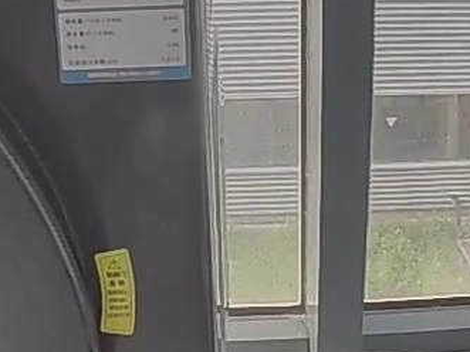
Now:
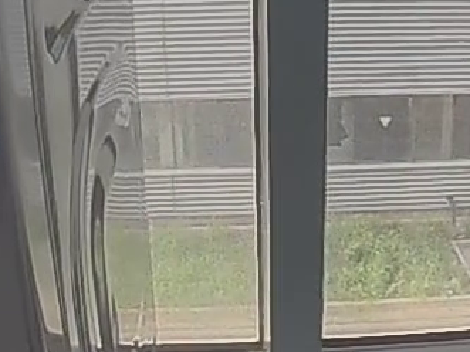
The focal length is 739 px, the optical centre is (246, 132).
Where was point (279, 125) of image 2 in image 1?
[329, 114]
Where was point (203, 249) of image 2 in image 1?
[253, 218]
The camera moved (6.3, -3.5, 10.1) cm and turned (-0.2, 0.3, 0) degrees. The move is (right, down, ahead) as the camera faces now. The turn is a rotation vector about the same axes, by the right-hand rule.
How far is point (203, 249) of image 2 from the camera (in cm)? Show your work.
Same point in image 1: (253, 218)
Lens distortion: small
With the camera's turn undone = (253, 218) rotated by (0.2, -0.3, 0) degrees = (249, 215)
Disparity in x = 249 − 203 = 46 px
Pixels from centre = 249 − 246 = 3 px
Depth = (focal length × move right − pixels from centre × move ahead) / disparity = (739 × 6.3 − 3 × 10.1) / 46 = (4655.7 − 30.3) / 46 = 4625.4 / 46 = 100.6 cm
